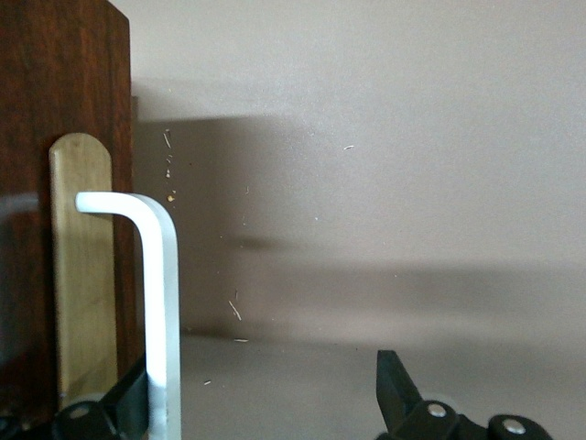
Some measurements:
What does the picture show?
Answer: A pale curved handle on a tan backplate is fixed to a dark brown wood-grain panel, beside a plain greyish surface with small bits of debris, with black gripper parts at the bottom.
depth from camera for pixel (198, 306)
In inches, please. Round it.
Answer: Approximately 11 inches.
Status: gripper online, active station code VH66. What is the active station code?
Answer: VH66
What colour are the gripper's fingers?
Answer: The gripper's fingers are black.
